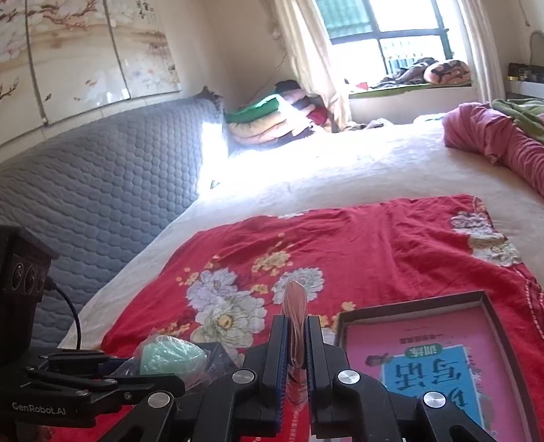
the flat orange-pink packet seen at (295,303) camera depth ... 122 mm
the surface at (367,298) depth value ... 417 mm
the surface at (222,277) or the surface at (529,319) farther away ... the surface at (222,277)
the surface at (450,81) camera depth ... 2172 mm
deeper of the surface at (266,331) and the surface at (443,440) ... the surface at (266,331)
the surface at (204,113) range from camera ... 1752 mm
